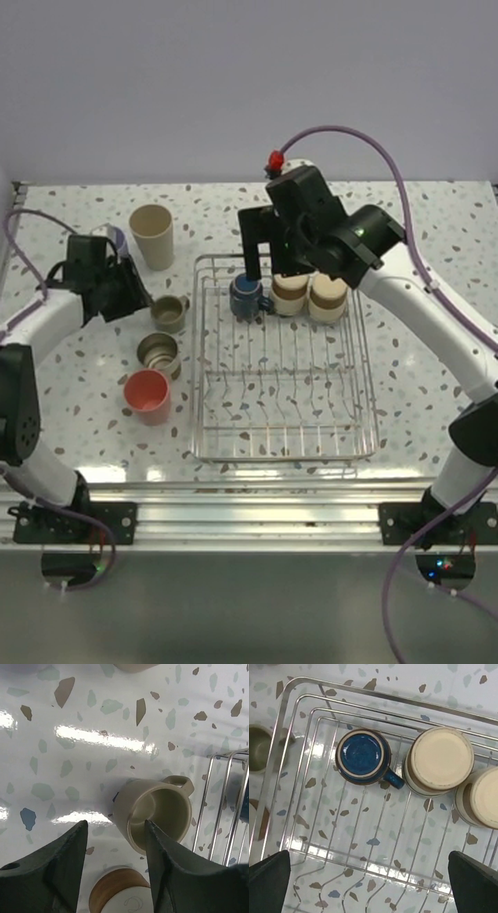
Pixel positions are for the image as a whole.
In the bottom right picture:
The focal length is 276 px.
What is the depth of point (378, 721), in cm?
39.3
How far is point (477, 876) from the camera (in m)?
0.108
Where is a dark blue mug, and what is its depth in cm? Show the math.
Position in the image: (360, 755)
Edges: (368, 784), (371, 730)
Apparent size = sqrt((371 - 368)^2 + (784 - 730)^2) = 54 px
Physical size ≈ 5.7 cm
Depth = focal length * physical size / apparent size = 276 * 5.7 / 54 = 29.1 cm
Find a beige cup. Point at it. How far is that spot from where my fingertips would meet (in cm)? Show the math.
Where the fingertips would meet: at (368, 858), depth ≈ 14.9 cm
Beige cup: at (442, 758), depth ≈ 28.1 cm
Ahead = object depth - fingertip depth = 28.1 - 14.9 = 13.2 cm
Right of the fingertips ≈ 7.5 cm
Down from the fingertips ≈ -8.6 cm
Distance = sqrt(ahead^2 + right^2 + down^2) = sqrt(13.2^2 + 7.5^2 + (-8.6)^2) = 17.4 cm
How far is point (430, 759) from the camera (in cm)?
28.3
